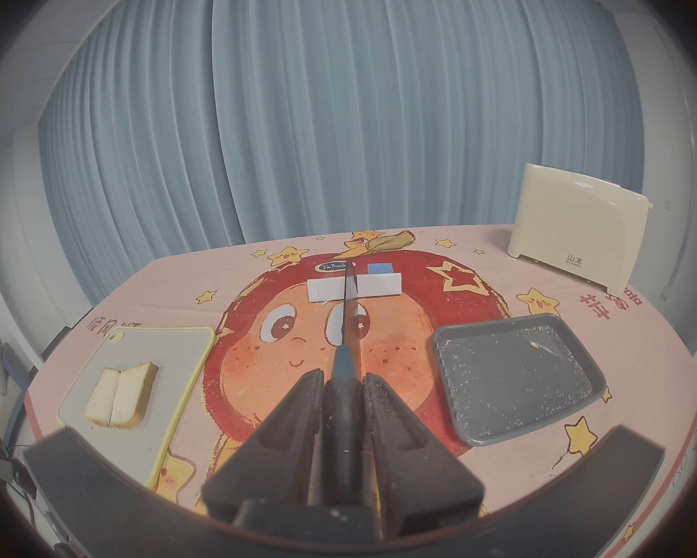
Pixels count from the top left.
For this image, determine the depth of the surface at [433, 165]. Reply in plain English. The camera is 31.5 in from the surface at [433, 165].
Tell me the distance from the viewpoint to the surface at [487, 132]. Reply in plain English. Its depth is about 26.3 in.
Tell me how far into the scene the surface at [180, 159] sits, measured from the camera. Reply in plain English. Maybe 28.6 in.
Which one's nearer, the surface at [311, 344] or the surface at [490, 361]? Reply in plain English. The closer one is the surface at [490, 361].
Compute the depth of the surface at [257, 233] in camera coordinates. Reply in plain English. Close to 37.5 in.
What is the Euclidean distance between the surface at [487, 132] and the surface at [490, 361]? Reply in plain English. Somewhere around 40.9 in.
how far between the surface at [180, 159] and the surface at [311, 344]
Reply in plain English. I get 46.5 in.
